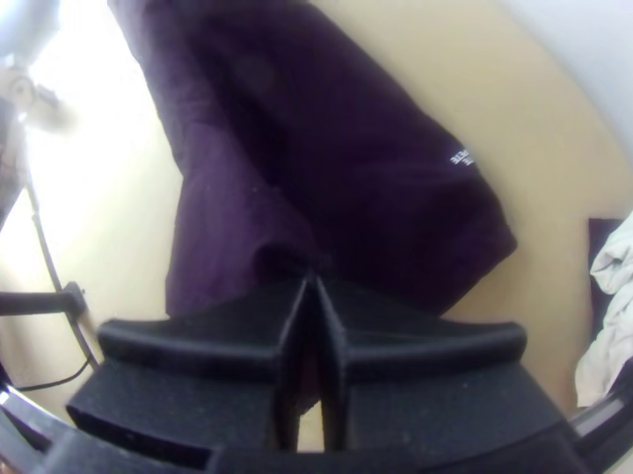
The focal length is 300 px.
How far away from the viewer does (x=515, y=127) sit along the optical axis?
27.5 cm

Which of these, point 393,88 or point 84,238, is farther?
point 84,238

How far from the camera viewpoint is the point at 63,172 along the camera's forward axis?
33.1 cm

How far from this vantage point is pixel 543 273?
0.259m

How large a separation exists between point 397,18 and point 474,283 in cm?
32.6

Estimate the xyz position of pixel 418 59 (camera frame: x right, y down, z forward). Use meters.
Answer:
(0.121, -0.204, 0.293)

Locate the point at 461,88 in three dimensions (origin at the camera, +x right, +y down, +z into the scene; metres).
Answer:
(0.167, -0.165, 0.285)

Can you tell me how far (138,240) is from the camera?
1.003 ft

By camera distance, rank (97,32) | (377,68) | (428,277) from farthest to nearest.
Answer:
1. (97,32)
2. (377,68)
3. (428,277)

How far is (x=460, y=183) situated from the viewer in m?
0.225

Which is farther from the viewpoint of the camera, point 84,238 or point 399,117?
point 84,238

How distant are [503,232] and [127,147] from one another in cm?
43.5

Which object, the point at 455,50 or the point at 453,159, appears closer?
the point at 453,159

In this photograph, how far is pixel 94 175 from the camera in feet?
1.056

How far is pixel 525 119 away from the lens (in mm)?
274

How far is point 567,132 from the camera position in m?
0.267

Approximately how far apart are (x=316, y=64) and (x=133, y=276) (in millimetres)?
307

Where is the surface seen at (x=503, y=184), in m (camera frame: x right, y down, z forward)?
(0.198, -0.050, 0.272)

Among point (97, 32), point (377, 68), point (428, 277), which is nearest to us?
point (428, 277)

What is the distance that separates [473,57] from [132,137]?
44.6 cm

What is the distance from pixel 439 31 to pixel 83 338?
2.041 feet

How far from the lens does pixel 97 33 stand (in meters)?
0.360

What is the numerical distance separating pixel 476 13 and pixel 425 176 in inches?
11.79
